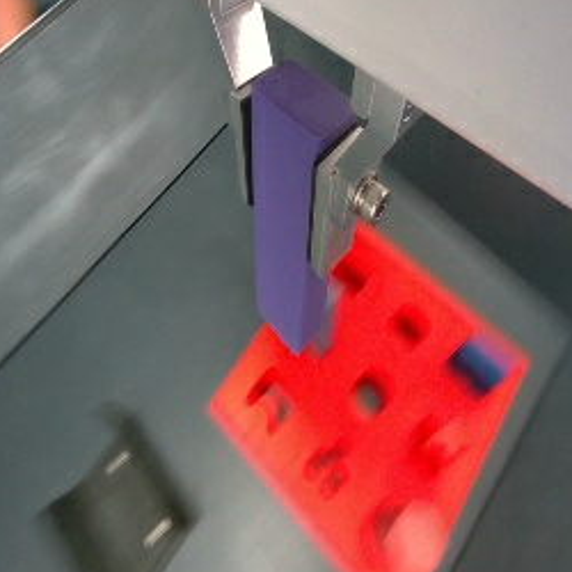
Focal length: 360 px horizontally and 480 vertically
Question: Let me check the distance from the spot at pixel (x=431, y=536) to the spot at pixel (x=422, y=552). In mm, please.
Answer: 14 mm.

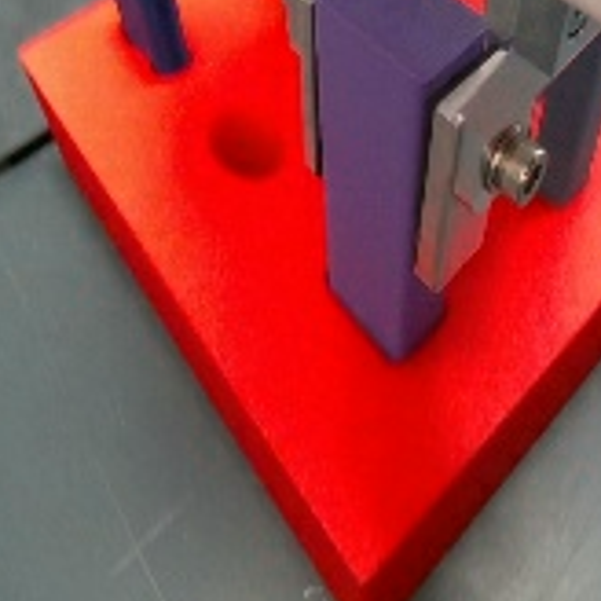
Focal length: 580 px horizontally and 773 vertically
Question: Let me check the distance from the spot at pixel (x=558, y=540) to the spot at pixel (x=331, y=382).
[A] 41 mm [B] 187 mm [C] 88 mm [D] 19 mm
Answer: C

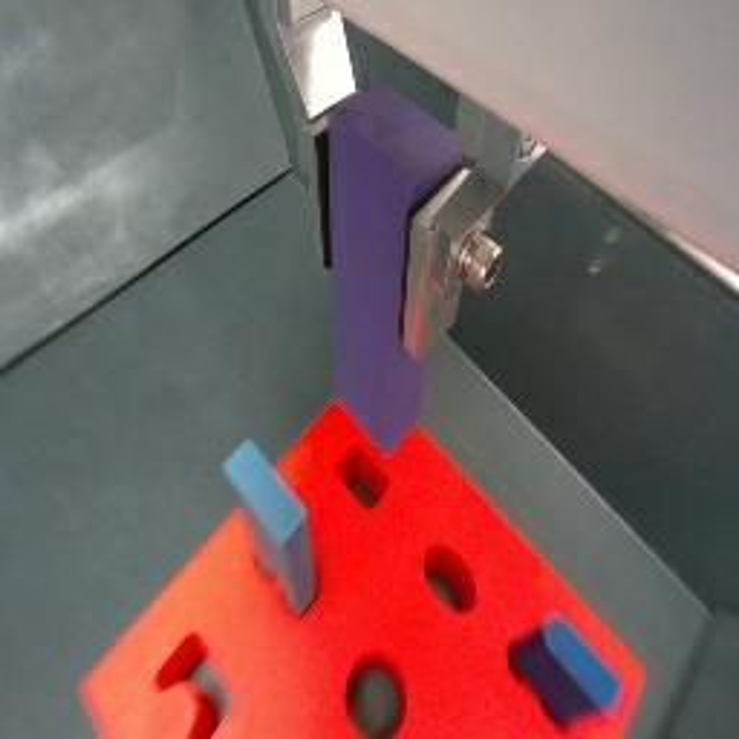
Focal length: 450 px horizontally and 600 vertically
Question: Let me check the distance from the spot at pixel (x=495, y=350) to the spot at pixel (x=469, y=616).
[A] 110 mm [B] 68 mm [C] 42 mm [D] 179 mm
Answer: D

